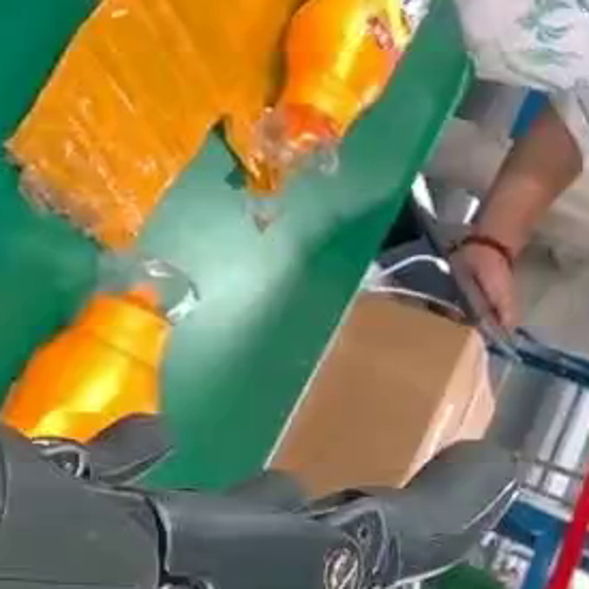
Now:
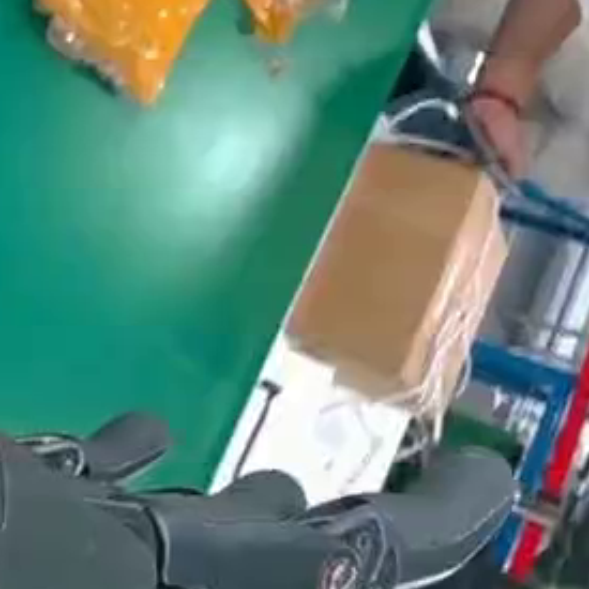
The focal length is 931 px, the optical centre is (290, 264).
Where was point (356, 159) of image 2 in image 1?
[346, 305]
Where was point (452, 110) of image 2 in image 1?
[445, 265]
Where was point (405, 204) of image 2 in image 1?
[394, 356]
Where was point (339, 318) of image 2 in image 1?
[317, 470]
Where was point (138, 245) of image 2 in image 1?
hidden
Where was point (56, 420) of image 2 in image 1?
hidden
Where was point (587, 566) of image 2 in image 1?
out of view
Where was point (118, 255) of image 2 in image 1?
hidden
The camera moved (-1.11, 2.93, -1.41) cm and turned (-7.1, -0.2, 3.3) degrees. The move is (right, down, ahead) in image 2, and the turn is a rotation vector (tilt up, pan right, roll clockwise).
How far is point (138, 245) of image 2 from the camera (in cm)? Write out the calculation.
In image 1: hidden, so can't triangulate
Depth ~ 60.0 cm
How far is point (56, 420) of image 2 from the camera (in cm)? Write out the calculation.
In image 1: hidden, so can't triangulate
Depth ~ 56.8 cm
